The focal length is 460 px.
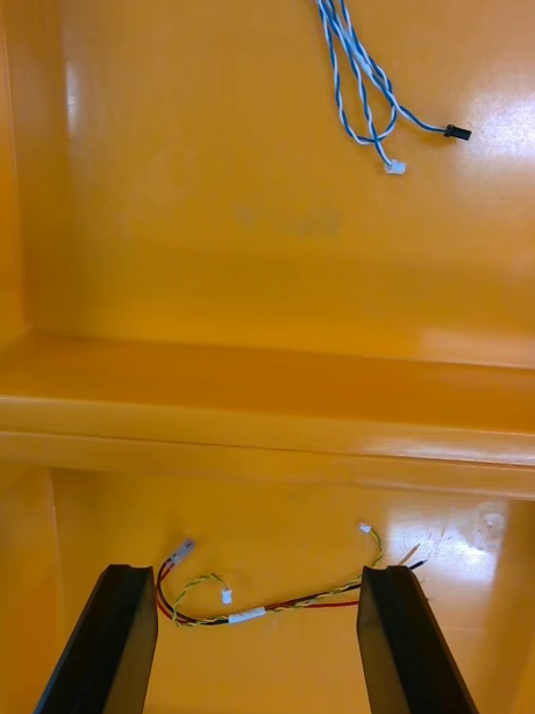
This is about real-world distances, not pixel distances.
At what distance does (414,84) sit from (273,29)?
0.064 metres

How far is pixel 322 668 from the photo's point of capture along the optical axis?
0.998 feet

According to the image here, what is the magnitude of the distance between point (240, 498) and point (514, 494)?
142mm

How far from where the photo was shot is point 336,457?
0.178 m

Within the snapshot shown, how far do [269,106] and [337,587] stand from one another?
26.9 cm

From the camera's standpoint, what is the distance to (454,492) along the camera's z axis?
182mm

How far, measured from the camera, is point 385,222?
214mm

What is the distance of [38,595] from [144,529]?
7.3 cm

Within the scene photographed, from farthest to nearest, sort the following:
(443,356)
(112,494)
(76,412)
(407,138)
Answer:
(112,494)
(443,356)
(407,138)
(76,412)

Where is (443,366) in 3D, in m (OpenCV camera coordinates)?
(0.088, 0.005, 0.230)

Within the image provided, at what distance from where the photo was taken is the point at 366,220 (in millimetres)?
214

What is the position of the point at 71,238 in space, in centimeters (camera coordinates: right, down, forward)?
(-9.4, -5.7, 21.8)

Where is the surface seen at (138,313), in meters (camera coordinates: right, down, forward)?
(-0.064, -0.022, 0.228)

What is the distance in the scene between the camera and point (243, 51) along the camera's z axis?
0.630 feet

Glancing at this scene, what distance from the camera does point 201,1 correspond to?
187 mm

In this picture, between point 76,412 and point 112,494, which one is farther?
point 112,494

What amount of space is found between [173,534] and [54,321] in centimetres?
14.0

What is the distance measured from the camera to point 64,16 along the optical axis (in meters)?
0.189

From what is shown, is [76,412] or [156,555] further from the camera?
[156,555]

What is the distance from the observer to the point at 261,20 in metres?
0.188

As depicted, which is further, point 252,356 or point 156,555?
point 156,555

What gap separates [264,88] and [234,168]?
3.5 centimetres

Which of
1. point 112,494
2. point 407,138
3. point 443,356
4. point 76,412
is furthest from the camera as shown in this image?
point 112,494
